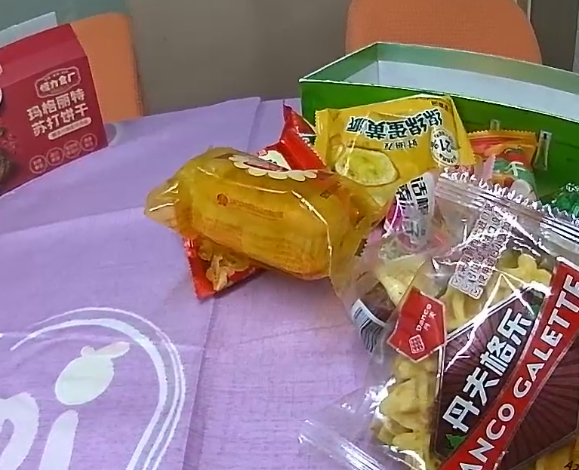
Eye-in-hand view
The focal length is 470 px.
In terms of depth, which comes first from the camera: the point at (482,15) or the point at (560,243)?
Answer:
point at (560,243)
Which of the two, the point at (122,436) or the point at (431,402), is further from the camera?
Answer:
point at (122,436)
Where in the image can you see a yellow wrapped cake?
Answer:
(269,211)
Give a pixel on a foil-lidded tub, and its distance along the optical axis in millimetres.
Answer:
Not found
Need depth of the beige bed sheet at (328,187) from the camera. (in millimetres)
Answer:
Not in the image
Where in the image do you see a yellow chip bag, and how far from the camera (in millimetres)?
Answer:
(390,139), 271 mm
